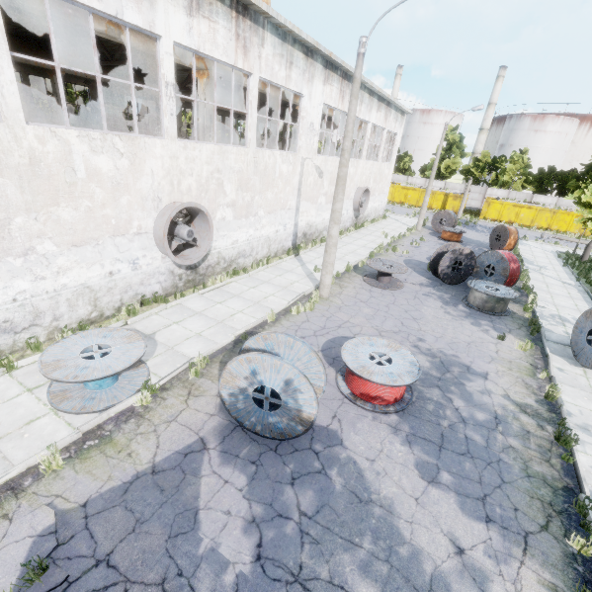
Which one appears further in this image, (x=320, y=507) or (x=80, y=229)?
(x=80, y=229)

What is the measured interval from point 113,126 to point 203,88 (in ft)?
53.2

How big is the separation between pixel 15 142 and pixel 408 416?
1092 centimetres

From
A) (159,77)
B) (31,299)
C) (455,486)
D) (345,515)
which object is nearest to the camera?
(345,515)

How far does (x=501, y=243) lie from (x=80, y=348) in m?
27.5

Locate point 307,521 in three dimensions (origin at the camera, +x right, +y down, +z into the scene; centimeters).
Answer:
(20, 375, 525)

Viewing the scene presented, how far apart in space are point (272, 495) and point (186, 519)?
4.69 feet

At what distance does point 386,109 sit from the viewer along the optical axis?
1003 inches

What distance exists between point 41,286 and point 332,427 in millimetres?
8185

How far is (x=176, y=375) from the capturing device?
26.7ft

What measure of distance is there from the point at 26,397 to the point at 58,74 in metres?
7.40

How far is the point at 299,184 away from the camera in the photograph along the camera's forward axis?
1761cm

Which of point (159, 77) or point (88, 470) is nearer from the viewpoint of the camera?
point (88, 470)

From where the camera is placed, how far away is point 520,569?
4879mm

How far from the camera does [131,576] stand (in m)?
4.39

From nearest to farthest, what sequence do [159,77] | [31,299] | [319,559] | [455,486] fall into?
[319,559] < [455,486] < [31,299] < [159,77]

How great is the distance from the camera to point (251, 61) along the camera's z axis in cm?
1206

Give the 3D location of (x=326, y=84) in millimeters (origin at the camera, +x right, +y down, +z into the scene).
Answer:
(1649, -11285, 16897)

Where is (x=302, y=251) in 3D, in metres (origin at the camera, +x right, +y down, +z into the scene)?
(0.43, -2.65, 18.82)

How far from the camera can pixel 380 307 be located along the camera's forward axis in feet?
43.1

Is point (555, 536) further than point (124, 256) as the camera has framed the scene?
No

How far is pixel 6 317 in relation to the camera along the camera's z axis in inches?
311

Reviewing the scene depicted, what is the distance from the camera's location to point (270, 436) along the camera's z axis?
661 cm
